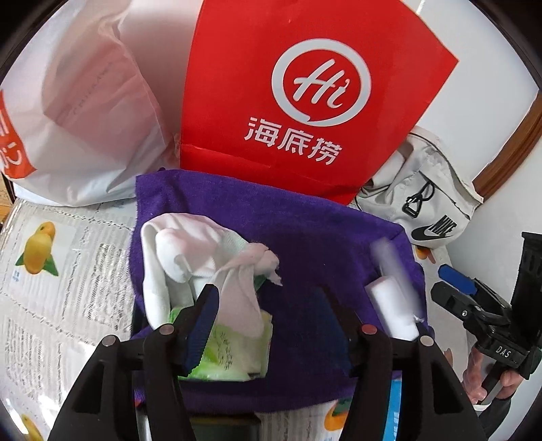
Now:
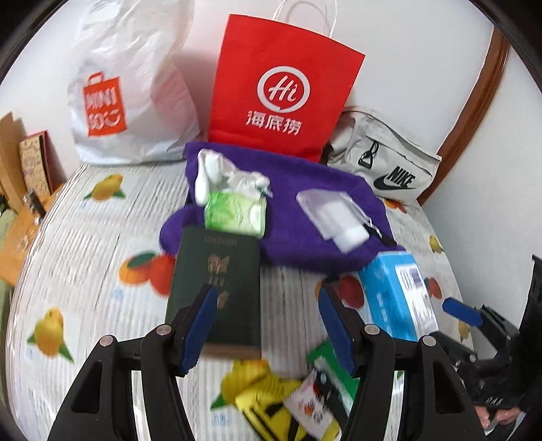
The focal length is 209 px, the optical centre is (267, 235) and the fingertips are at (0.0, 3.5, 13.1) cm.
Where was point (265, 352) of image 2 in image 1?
out of view
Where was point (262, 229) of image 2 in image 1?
[263, 370]
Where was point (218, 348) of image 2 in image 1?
out of view
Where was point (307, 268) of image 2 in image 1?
[321, 402]
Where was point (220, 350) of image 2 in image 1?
out of view
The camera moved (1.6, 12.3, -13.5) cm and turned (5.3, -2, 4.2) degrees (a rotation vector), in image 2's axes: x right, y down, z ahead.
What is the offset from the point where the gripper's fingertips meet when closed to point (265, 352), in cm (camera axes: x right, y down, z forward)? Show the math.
In image 1: out of view, so can't triangulate
Depth by eye ~ 19.9 cm
Right of the camera ~ -0.2 cm
Down from the camera ~ 12.6 cm
From the fingertips = (right, down, depth) - fingertips = (-0.2, 12.6, 19.9) - (0.0, 3.5, 13.1) = (-0.2, 9.1, 6.8) cm
Between the fingers? no
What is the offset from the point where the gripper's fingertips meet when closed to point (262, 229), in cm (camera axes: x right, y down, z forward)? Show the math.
In image 1: (263, 370)
Lens distortion: too large to triangulate
Depth by eye ~ 25.9 cm
Right of the camera = (x - centre x) * depth / focal length = (262 - 267) * 25.9 / 209 = -0.6 cm
Down from the camera = (y - centre y) * depth / focal length = (229 - 235) * 25.9 / 209 = -0.7 cm
From the fingertips = (right, down, depth) - fingertips = (-0.6, -0.7, 25.9) - (0.0, 3.5, 13.1) = (-0.6, -4.2, 12.8) cm
Between the fingers? no
